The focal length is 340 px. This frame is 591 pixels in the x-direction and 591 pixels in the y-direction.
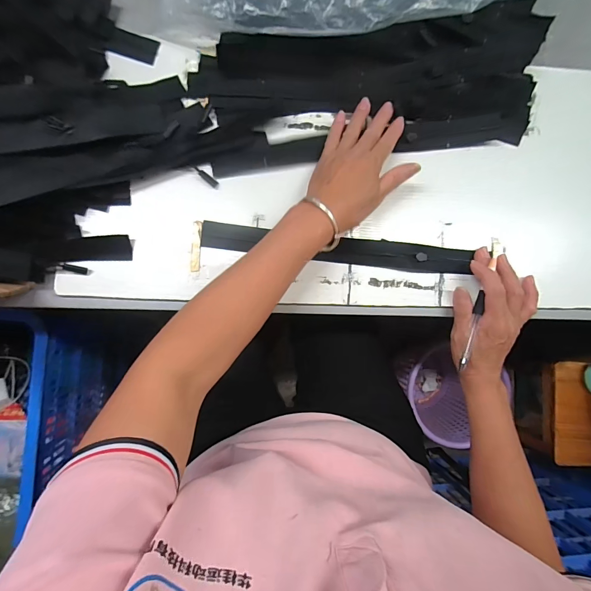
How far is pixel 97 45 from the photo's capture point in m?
0.39

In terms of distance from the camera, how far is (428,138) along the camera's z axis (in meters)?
0.42

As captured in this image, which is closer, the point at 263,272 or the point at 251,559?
the point at 251,559

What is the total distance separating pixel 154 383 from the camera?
0.26 meters

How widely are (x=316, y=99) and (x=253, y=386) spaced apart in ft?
1.44

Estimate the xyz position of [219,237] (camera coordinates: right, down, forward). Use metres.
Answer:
(-0.090, -0.069, 0.405)

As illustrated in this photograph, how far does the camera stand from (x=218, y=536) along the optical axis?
8.21 inches

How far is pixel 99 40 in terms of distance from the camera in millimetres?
392

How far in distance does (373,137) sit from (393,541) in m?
0.39

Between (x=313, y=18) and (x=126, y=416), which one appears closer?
(x=126, y=416)

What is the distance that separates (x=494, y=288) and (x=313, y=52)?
1.117 ft

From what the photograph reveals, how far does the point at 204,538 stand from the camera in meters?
0.20

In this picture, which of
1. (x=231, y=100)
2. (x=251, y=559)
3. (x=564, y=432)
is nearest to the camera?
(x=251, y=559)

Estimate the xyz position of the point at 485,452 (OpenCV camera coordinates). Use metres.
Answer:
(0.224, 0.185, 0.401)

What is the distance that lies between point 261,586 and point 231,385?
40.0 cm

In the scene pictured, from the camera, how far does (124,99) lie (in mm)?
383

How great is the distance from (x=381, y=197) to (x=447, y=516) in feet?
0.99

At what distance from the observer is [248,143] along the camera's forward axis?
1.332 feet

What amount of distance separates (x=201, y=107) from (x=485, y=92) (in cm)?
33.8

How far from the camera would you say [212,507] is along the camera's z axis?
0.736 ft

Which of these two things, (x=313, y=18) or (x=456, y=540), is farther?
(x=313, y=18)

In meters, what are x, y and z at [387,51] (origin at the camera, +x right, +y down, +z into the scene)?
(0.106, -0.280, 0.392)

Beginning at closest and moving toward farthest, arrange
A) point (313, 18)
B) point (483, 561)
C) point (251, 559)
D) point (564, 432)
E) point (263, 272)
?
point (251, 559), point (483, 561), point (263, 272), point (313, 18), point (564, 432)
